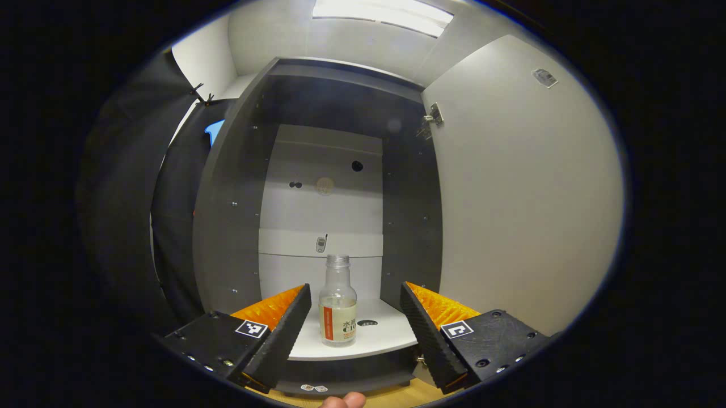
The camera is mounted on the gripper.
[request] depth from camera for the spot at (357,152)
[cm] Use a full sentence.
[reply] In camera coordinates, the spot at (357,152) has a depth of 52.4 cm.
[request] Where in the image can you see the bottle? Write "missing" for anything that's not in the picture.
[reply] (338,303)
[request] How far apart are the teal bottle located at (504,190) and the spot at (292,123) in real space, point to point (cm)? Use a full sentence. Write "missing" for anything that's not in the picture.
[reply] missing
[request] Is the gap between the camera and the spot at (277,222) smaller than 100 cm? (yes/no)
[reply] yes
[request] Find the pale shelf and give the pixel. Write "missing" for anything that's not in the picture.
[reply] (392,331)
